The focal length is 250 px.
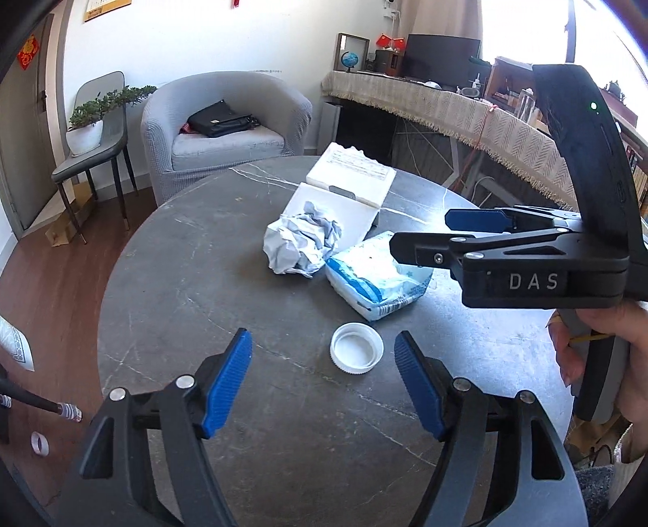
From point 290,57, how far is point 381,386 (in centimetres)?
171.1

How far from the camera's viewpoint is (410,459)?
0.325 ft

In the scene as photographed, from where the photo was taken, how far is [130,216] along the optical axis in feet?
3.419

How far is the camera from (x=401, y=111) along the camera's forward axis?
0.938m

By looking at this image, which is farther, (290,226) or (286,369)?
(290,226)

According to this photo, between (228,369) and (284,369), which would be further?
(284,369)

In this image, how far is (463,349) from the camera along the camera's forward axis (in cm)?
15.3

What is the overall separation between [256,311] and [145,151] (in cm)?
93.3

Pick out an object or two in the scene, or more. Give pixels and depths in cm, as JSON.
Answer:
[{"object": "cloth-covered desk", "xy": [466, 110], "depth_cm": 65.6}, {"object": "white bottle cap", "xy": [356, 348], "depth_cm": 14.7}, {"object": "round dark marble table", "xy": [195, 292], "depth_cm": 16.2}, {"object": "crumpled white paper ball", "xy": [300, 243], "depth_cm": 17.1}, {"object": "blue-and-white tissue pack", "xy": [377, 279], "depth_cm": 17.1}, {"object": "torn white carton", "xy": [348, 190], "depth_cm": 21.5}]

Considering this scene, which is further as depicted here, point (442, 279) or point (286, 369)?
point (442, 279)

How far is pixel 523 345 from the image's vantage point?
0.157 meters

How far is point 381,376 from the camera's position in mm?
136

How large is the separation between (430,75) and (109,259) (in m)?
1.988

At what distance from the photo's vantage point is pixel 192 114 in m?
1.001

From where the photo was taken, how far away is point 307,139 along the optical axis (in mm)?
1581

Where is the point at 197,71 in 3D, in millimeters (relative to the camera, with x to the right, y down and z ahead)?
(-710, -1123, 949)

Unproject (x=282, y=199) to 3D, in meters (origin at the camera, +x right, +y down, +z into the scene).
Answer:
(-0.044, -0.076, 0.265)

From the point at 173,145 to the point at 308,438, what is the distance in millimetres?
1129
